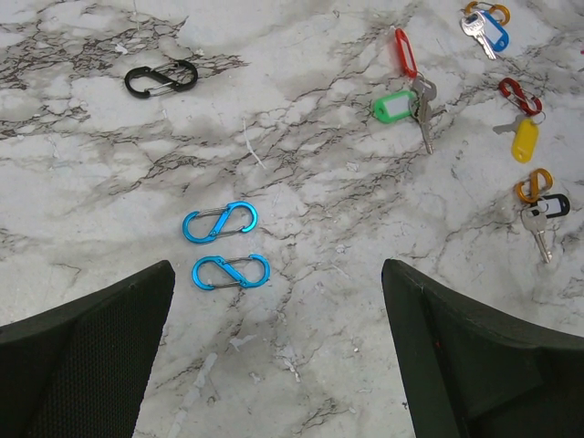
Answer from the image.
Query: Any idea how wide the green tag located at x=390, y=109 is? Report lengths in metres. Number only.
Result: 0.022
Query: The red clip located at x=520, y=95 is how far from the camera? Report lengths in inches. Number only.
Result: 14.1
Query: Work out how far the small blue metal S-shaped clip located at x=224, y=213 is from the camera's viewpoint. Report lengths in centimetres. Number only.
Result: 24.7
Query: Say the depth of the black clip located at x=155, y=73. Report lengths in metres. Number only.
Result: 0.254
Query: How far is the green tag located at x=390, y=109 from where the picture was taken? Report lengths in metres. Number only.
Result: 0.308
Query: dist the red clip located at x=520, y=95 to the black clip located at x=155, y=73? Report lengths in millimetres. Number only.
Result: 344
